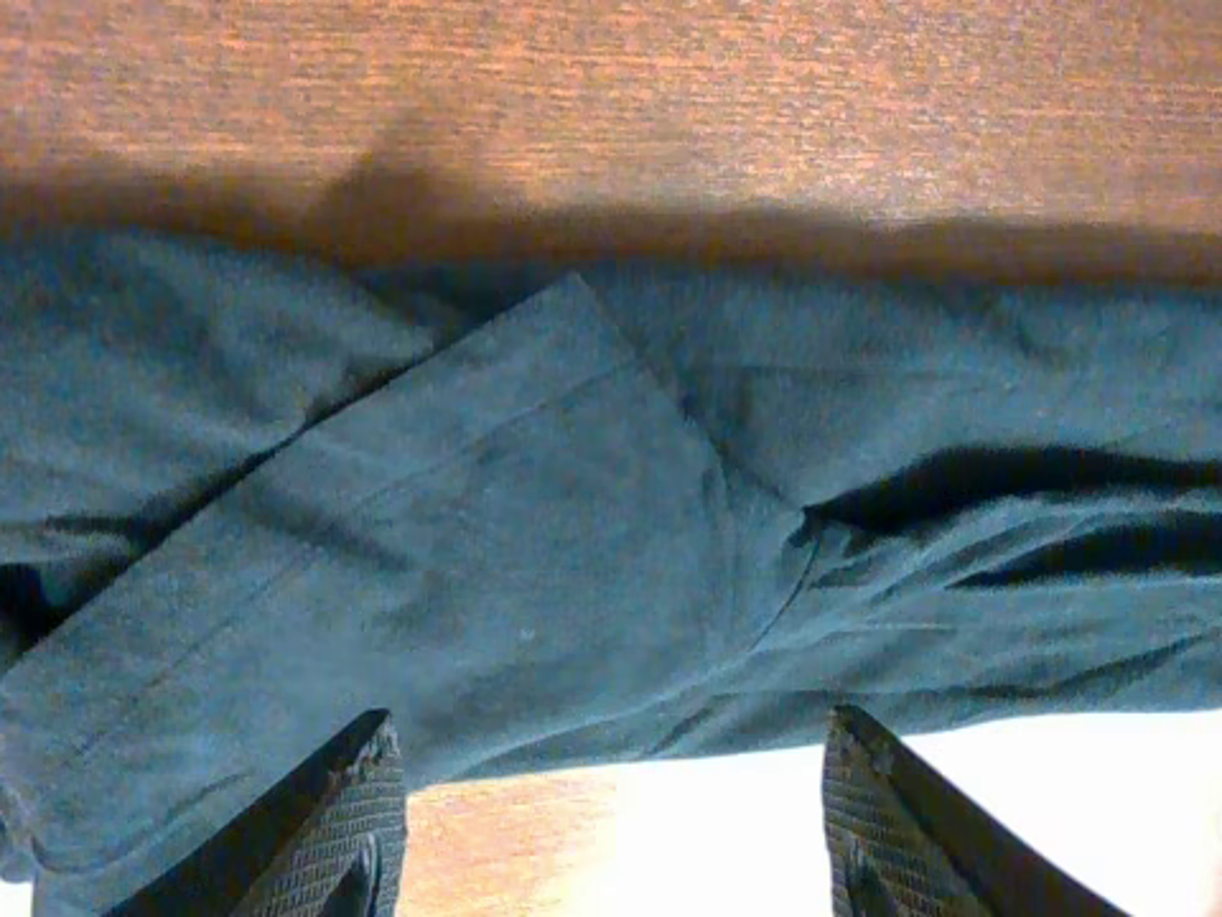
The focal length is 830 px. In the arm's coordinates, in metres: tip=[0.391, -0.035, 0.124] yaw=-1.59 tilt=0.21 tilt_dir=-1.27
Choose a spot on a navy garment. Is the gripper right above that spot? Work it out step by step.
Navy garment: pixel (607, 510)
Where the gripper would land: (527, 445)
Gap right in the image ≈ 0.018 m
Gap up in the image ≈ -0.017 m
Image right, in the arm's axes = (cos(yaw), sin(yaw)) = (cos(-1.59), sin(-1.59)) = (-0.019, -1.000)
Image up, in the arm's axes = (-sin(yaw), cos(yaw)) = (1.000, -0.019)
Move = gap right × image right + gap up × image up = 0.018 × (-0.019, -1.000) + (-0.017) × (1.000, -0.019) = (-0.017, -0.018) m
Goal = tip + move = (0.391, -0.035) + (-0.017, -0.018) = (0.374, -0.053) m
Distance to move = √((-0.017)² + (-0.018)²) = 0.025 m
Lined up (within 0.02 m)? 0.025 ≥ 0.02, so no
